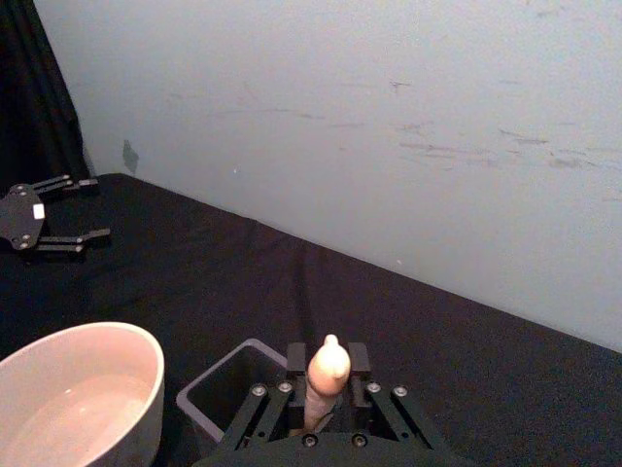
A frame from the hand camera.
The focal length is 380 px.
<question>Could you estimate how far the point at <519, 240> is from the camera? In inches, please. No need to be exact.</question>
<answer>15 inches</answer>
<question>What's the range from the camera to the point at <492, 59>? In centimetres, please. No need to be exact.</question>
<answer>32 centimetres</answer>
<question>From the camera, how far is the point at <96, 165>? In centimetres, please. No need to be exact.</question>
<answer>92 centimetres</answer>
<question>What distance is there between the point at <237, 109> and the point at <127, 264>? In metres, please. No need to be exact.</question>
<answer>0.26 metres</answer>
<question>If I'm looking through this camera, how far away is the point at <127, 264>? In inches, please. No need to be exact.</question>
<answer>20 inches</answer>
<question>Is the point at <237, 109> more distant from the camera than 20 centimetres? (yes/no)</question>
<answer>Yes</answer>
